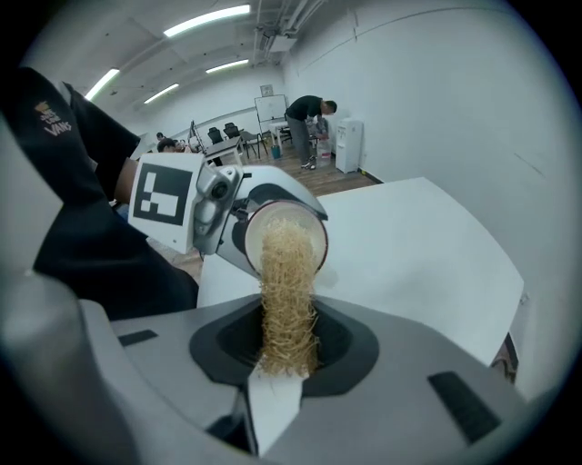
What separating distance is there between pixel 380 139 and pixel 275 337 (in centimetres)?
217.5

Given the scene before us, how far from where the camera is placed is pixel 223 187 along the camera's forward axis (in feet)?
0.402

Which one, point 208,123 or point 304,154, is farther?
point 208,123

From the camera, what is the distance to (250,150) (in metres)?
3.741

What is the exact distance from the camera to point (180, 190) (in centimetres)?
10.1

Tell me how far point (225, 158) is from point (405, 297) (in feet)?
15.383

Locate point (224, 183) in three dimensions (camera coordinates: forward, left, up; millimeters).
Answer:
(119, 65, 44)

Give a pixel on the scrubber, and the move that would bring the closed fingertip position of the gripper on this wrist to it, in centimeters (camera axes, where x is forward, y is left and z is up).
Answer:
(288,301), offset (-2.6, -0.5, 0.8)

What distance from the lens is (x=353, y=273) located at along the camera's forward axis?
0.834 ft

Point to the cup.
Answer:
(318, 239)

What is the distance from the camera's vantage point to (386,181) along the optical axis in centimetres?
160.9

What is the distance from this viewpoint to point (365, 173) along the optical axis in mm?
1957

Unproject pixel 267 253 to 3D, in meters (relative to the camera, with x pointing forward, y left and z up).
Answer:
(0.087, 0.016, -0.016)

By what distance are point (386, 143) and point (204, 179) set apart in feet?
6.761

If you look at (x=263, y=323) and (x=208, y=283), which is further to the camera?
(x=208, y=283)

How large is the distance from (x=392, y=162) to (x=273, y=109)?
188.06 inches

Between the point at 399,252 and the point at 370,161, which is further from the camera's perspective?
the point at 370,161

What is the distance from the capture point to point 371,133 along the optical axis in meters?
1.516

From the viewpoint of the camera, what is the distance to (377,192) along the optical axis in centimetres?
41.6
